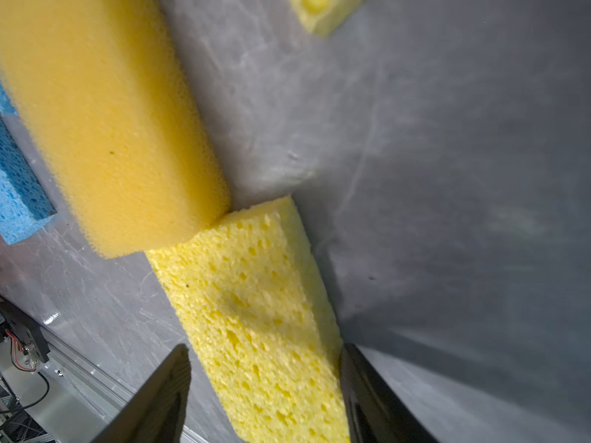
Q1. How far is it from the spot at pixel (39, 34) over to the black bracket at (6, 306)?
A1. 41.2 centimetres

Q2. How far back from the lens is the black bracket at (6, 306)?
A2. 28.9 centimetres

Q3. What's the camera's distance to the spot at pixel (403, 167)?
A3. 7.6 centimetres

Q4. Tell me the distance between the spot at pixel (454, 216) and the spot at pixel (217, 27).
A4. 8.9 centimetres

